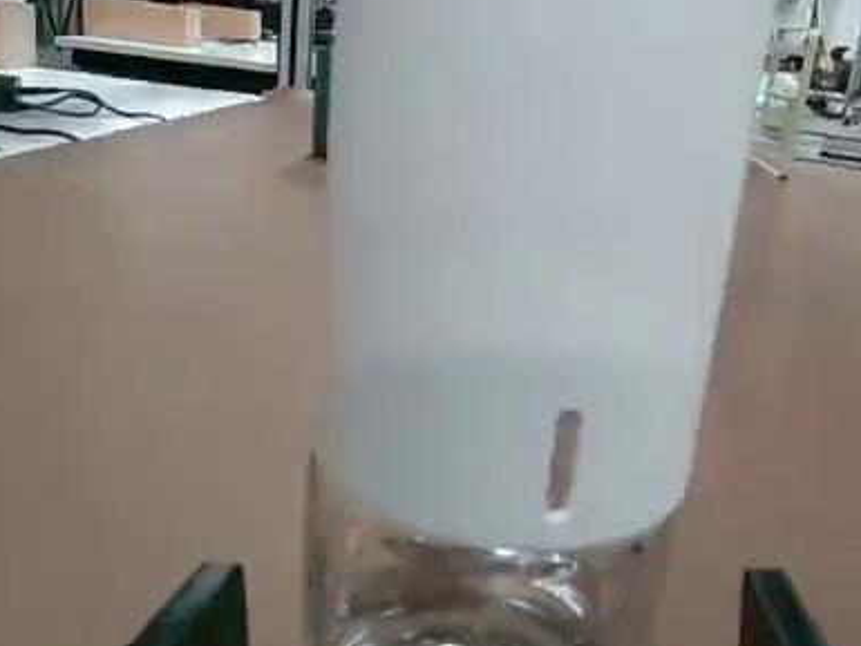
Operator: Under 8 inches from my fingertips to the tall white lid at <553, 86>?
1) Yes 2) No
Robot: 1
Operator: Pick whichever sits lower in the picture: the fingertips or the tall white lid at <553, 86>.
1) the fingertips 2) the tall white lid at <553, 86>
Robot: 1
